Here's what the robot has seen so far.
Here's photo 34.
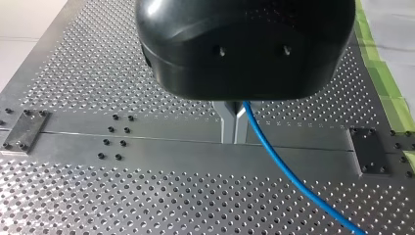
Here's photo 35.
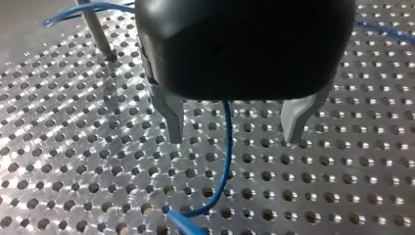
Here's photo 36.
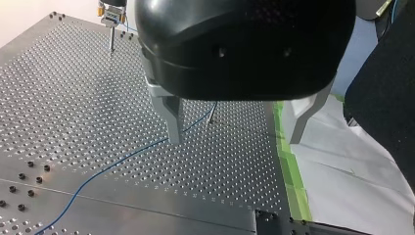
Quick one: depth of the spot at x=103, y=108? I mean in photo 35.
26.4 cm
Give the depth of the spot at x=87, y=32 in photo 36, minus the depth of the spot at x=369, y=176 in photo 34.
50.1 cm
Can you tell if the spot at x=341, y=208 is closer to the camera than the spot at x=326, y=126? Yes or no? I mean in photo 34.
yes
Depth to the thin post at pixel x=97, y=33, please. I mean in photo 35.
27.3 cm
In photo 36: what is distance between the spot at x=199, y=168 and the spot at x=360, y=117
69.2 cm
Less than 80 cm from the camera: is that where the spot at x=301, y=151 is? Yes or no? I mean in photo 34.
yes
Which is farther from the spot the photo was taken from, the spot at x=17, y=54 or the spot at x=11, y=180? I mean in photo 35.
the spot at x=17, y=54
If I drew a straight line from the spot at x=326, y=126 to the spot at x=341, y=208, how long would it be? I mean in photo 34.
16.7 cm
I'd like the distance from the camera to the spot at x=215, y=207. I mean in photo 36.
60.5 cm
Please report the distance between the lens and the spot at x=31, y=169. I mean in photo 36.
55.0 cm
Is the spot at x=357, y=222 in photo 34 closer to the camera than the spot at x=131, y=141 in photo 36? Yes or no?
yes
